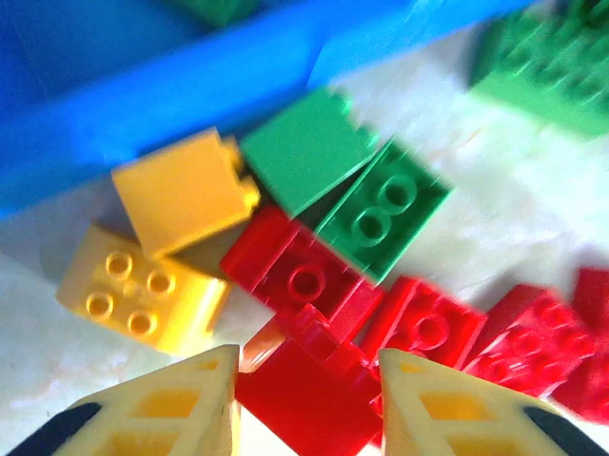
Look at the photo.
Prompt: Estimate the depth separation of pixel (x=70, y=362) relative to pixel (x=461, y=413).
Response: 3.3 inches.

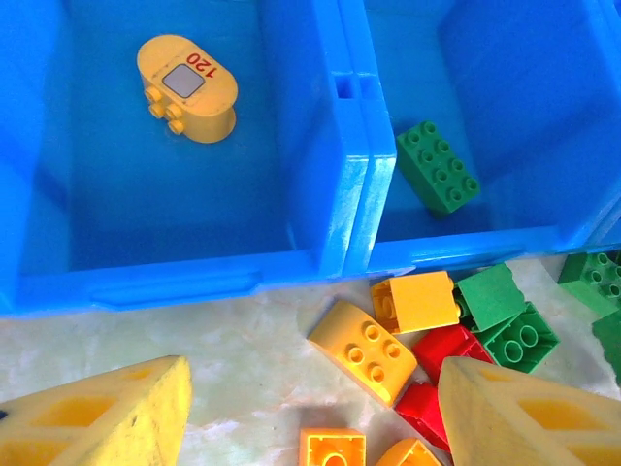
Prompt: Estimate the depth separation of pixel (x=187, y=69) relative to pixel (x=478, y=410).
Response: 6.0 inches.

